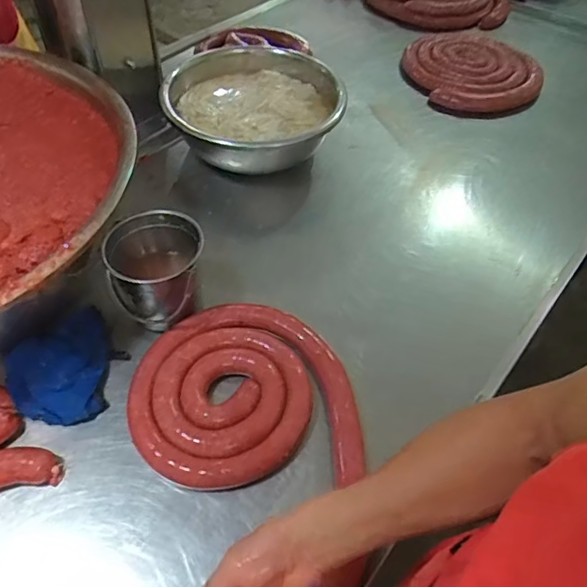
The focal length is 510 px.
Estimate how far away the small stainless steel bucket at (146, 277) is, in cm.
72.4
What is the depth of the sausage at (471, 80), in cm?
127.4
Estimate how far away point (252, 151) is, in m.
0.957
